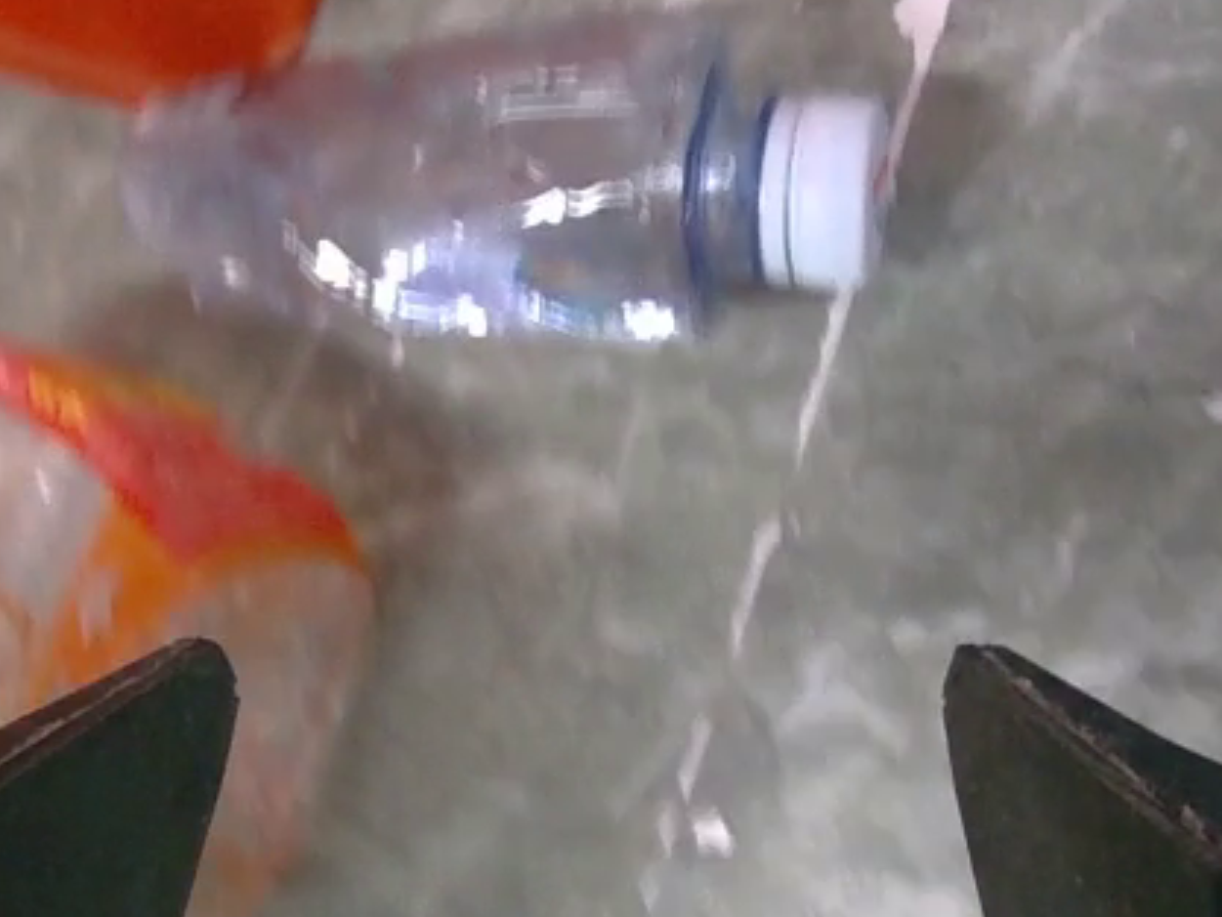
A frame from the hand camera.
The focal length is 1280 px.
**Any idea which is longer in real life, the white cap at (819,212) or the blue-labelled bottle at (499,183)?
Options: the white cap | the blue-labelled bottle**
the blue-labelled bottle

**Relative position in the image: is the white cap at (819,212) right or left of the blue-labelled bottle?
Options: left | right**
right

